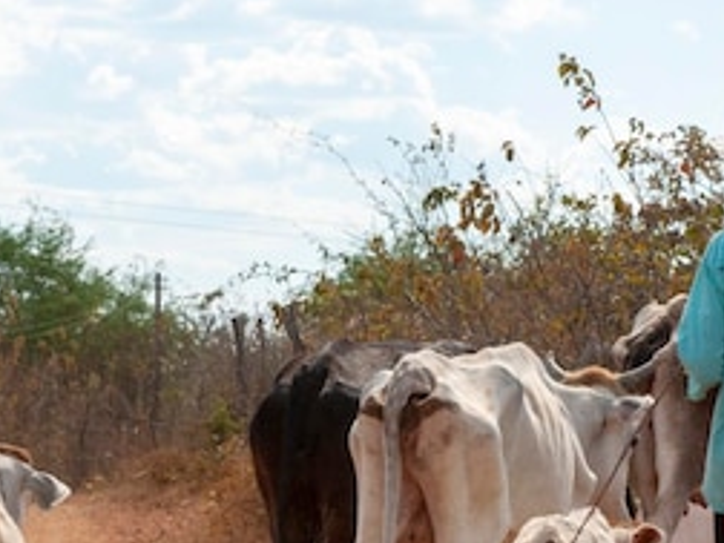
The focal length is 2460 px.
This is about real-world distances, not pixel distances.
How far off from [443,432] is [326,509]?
1.50 m

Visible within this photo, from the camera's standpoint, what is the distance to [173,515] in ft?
93.0

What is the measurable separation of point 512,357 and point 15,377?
119 ft

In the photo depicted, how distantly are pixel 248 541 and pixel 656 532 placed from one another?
36.3ft

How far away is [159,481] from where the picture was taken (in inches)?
1315

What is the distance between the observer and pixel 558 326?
17.9 meters

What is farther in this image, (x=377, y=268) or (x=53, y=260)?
(x=53, y=260)

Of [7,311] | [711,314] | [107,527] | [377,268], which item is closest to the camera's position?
[711,314]

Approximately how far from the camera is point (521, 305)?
19203 mm

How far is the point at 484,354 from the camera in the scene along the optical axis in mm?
10233

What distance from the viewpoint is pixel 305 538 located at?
10668 mm

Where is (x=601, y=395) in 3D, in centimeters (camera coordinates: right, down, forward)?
(106, 55, 1087)

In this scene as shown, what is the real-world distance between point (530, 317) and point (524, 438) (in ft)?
30.2

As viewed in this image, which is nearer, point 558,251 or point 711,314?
point 711,314

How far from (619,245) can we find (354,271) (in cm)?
630

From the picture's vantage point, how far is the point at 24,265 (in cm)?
5815

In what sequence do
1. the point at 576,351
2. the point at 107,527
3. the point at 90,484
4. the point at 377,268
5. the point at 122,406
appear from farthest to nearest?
the point at 122,406
the point at 90,484
the point at 107,527
the point at 377,268
the point at 576,351

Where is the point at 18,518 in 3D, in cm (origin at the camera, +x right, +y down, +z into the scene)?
(-134, 97, 971)

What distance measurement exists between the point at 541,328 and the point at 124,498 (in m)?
15.4

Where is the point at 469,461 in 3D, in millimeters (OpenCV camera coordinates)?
(404, 712, 9234)

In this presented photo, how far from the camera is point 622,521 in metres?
11.4

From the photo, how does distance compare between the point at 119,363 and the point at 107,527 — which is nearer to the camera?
the point at 107,527

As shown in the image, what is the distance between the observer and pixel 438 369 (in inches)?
367
